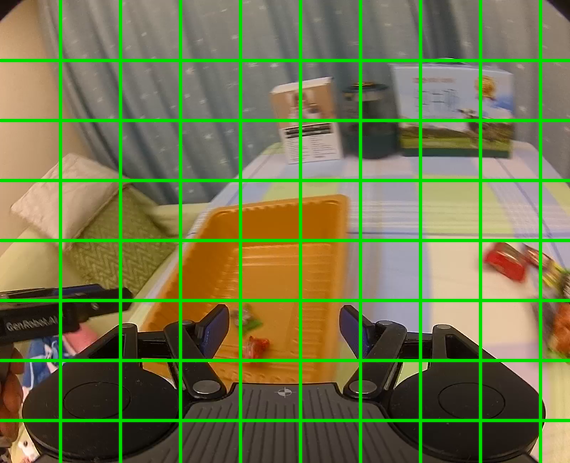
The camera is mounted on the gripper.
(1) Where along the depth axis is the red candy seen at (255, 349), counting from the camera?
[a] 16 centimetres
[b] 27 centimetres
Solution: b
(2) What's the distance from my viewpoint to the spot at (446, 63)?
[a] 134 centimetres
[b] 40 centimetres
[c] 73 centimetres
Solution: b
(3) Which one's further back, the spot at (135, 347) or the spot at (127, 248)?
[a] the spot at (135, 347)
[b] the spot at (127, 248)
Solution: b
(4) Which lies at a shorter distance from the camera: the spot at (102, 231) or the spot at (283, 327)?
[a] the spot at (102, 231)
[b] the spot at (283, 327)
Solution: b
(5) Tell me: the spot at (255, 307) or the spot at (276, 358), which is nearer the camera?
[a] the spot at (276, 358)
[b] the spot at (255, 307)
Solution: a
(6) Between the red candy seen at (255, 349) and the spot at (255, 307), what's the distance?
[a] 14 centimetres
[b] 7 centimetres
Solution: b
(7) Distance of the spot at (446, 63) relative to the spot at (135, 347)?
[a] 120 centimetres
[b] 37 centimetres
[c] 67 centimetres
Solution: c
